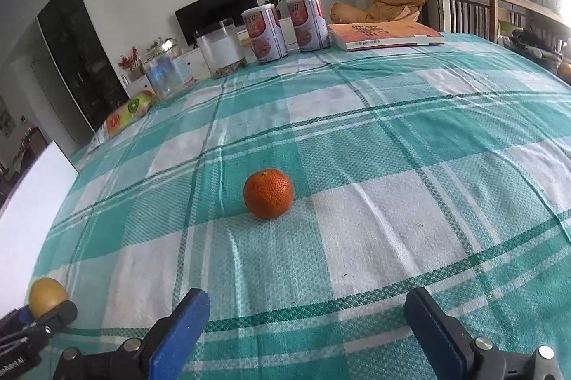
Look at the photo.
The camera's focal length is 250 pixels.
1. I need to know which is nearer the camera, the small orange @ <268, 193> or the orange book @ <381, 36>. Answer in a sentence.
Between the small orange @ <268, 193> and the orange book @ <381, 36>, the lens is nearest to the small orange.
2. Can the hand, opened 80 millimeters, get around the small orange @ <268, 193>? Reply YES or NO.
YES
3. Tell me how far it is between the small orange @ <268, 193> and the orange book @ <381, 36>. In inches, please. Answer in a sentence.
Measured in 3D, the distance from the small orange @ <268, 193> to the orange book @ <381, 36> is 15.9 inches.
